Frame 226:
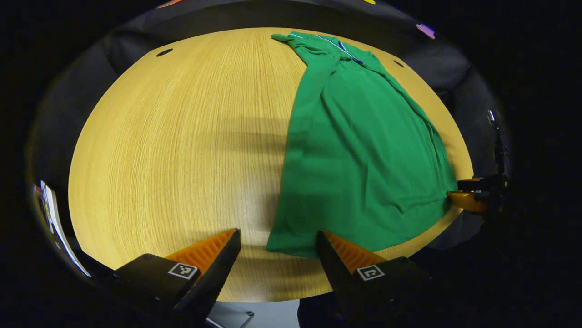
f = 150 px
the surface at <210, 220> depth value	0.116 m
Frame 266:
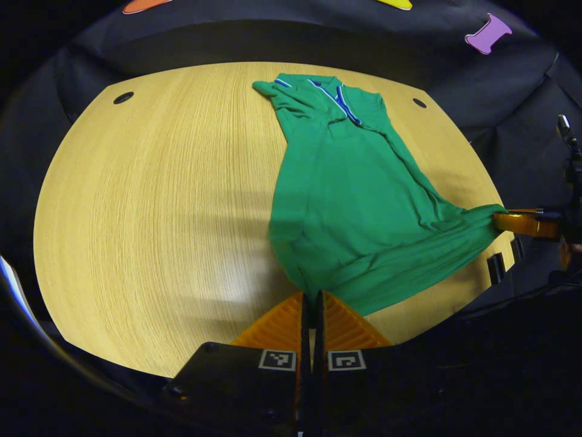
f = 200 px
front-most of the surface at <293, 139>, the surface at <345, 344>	the surface at <345, 344>
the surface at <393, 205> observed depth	0.244 m
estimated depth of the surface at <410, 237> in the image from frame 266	0.229 m
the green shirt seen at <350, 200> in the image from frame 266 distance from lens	0.240 m
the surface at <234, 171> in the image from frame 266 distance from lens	0.233 m
